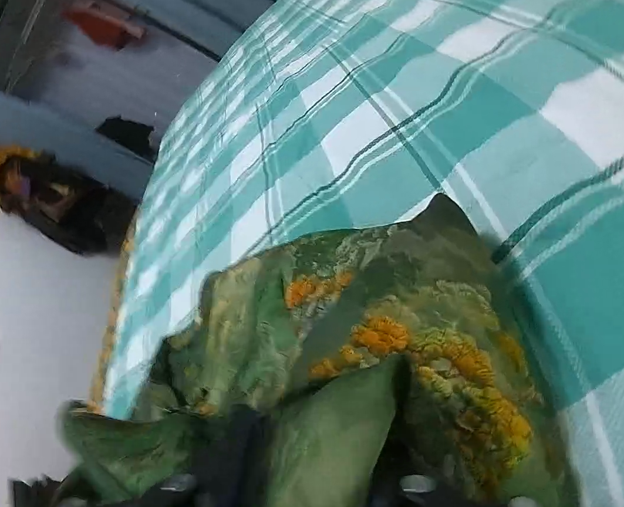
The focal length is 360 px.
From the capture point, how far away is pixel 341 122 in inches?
13.29

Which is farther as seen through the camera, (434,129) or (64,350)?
(64,350)

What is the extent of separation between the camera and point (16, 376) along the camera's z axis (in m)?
1.440

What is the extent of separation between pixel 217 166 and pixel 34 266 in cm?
210.3

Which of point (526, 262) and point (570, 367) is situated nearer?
point (570, 367)

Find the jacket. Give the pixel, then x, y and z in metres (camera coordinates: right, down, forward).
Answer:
(321,465), at (0.003, 0.049, 0.075)

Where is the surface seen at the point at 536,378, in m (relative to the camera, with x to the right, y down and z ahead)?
(0.088, 0.044, 0.115)

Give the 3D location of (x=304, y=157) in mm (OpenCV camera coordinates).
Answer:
(-7, -98, 360)

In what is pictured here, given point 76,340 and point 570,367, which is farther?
point 76,340

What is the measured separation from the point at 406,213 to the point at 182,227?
0.452 meters

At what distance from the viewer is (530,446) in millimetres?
94

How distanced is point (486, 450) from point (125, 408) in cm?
51.5

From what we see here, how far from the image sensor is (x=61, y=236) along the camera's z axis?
6.573 ft

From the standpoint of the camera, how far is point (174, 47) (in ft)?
9.804

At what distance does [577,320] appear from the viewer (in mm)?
114

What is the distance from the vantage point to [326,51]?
484mm

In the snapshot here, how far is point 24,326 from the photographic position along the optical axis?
1631mm

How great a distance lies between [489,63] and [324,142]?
0.174 m
